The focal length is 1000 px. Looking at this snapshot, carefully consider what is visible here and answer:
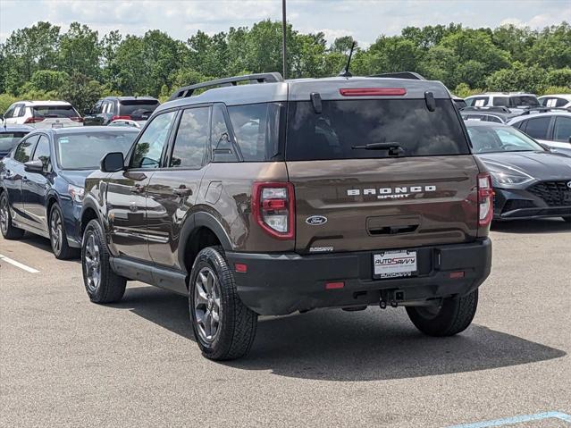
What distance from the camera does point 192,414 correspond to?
5692 mm

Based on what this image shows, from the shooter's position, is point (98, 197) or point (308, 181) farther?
point (98, 197)

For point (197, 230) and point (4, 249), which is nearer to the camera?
point (197, 230)

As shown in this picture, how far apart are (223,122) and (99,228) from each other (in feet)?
8.36

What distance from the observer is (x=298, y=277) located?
21.1 ft

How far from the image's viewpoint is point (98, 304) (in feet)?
30.9

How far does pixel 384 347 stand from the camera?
24.2 ft

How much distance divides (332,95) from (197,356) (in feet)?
6.83

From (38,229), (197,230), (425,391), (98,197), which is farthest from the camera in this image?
(38,229)

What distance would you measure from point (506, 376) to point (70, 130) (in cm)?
835

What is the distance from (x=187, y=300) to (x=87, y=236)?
1130 millimetres

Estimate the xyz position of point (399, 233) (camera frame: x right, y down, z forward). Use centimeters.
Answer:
(76, 13, 668)

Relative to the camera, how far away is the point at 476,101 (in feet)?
117

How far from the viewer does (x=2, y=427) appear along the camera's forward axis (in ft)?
18.3

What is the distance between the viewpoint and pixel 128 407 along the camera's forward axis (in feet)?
19.2

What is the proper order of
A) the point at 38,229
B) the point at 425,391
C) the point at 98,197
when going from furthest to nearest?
the point at 38,229
the point at 98,197
the point at 425,391

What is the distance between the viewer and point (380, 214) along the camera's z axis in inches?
261

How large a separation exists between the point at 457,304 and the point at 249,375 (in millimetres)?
1767

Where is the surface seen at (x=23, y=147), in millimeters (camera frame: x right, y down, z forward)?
(-3755, -948, 14416)

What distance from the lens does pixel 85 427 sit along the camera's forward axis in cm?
550

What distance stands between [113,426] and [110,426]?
20 mm

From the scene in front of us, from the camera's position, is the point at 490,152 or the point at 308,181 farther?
the point at 490,152

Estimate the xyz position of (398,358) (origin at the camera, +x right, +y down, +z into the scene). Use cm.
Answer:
(79, 101, 698)
